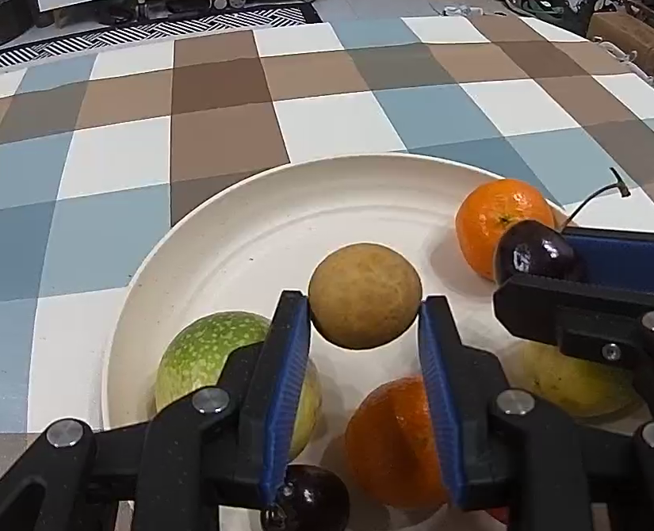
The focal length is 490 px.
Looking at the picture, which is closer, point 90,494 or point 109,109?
point 90,494

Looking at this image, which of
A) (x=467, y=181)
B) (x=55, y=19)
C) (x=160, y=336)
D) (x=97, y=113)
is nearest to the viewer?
(x=160, y=336)

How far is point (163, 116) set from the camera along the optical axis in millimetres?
350

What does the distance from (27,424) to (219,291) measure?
0.122m

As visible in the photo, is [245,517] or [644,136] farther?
[644,136]

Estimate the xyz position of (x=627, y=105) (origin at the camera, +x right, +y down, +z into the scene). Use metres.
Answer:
(0.289, -0.145, 0.386)

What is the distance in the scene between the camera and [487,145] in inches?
13.18

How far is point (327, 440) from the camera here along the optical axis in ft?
0.648

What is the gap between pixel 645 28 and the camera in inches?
54.68

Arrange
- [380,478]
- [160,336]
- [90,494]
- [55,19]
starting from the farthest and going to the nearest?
1. [55,19]
2. [160,336]
3. [380,478]
4. [90,494]

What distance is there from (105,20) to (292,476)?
86.20 inches

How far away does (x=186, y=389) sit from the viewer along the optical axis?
0.500ft

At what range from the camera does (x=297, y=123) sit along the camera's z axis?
1.136 feet

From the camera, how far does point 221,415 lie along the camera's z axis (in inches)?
3.14

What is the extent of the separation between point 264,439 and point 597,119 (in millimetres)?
408

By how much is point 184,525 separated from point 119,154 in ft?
1.031

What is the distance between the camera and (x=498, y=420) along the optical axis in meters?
0.075

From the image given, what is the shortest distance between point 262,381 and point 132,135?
30.2cm

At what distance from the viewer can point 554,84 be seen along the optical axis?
40.2 centimetres

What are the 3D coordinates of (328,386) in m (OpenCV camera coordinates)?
(0.000, 0.054, 0.213)

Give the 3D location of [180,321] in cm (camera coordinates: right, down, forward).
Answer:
(-6.9, 2.8, 22.3)

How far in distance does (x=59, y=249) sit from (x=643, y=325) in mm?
287

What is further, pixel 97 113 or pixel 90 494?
pixel 97 113
